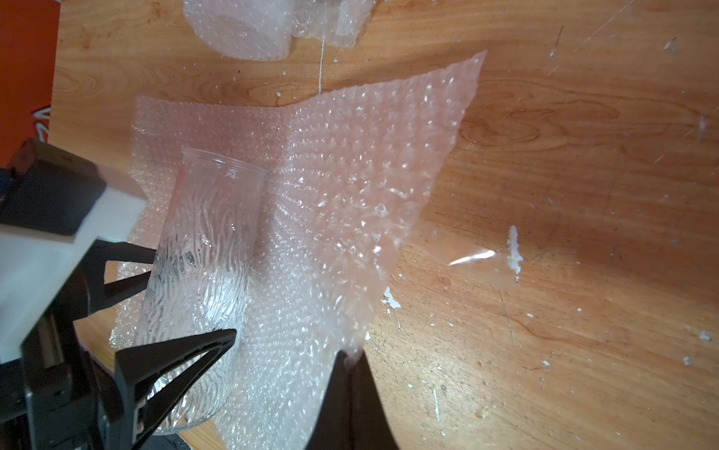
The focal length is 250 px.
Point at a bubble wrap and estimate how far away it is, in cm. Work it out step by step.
Position in the image: (248, 29)
Edge pixels: (194, 30), (361, 30)
Apparent size = 361 - 194 = 167 px
Physical size ≈ 13.9 cm
Distance from the camera = focal length × physical size / apparent size = 250 × 13.9 / 167 = 20.8 cm
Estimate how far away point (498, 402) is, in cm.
16.5
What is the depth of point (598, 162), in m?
0.15
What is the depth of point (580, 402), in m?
0.15
